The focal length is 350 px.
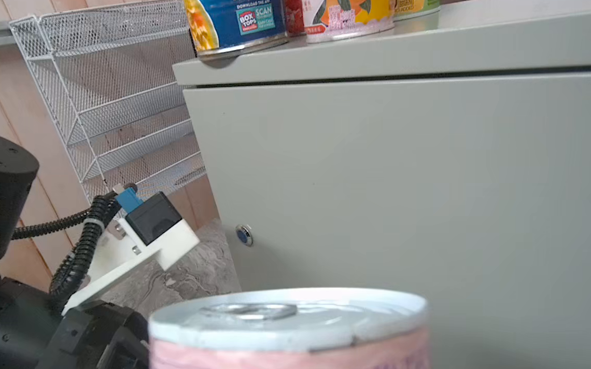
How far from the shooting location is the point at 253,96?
0.293m

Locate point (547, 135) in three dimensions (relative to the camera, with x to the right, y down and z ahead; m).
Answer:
(0.120, -0.021, 0.169)

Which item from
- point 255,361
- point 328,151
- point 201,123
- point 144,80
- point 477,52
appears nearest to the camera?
point 255,361

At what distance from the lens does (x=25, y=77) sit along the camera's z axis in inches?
22.64

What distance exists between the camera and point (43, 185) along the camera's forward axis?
60.9cm

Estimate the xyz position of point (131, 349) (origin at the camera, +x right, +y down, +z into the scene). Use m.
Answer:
(-0.086, 0.082, 0.179)

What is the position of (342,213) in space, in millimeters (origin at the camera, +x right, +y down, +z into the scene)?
(37, 23, 279)

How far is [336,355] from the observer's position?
6.0 cm

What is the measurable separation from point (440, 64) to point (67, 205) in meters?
0.682

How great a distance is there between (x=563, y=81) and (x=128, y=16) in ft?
2.117

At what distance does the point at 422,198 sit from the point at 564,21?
0.110 meters

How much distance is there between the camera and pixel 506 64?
0.168m

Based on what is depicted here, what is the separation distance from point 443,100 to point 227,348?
0.579 ft

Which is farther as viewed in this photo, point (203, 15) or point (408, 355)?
point (203, 15)

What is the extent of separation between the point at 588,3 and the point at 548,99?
0.046 m

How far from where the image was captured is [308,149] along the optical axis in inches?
10.88

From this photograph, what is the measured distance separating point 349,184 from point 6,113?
595mm

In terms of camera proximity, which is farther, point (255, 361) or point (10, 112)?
point (10, 112)

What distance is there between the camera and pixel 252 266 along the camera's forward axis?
0.410 meters

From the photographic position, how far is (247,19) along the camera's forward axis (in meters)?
0.271

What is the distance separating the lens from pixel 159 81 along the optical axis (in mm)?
723

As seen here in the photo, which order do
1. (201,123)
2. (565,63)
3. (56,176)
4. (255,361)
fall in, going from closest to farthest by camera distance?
(255,361) → (565,63) → (201,123) → (56,176)

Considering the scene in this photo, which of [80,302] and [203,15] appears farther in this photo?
[203,15]
